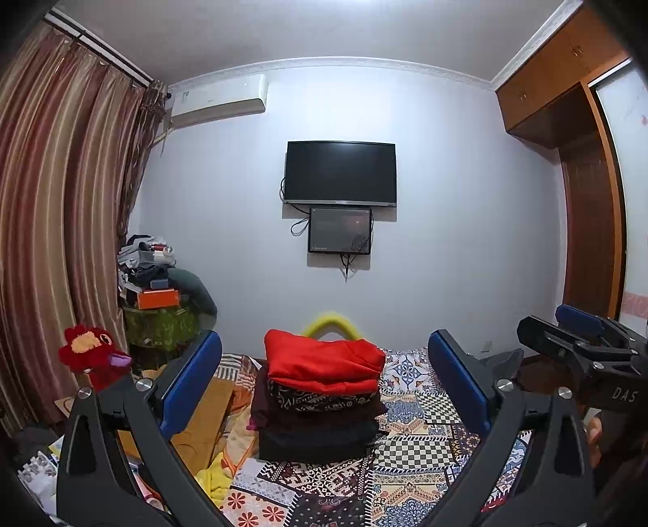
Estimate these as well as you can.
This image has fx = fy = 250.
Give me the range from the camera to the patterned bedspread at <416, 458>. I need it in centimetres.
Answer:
41.0
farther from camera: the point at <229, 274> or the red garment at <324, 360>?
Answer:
point at <229, 274>
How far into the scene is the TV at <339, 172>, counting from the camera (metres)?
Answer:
1.527
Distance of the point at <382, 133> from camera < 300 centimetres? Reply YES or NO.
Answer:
YES
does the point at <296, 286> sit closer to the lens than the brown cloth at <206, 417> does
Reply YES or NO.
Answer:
NO
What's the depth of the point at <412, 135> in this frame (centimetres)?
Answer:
154.0
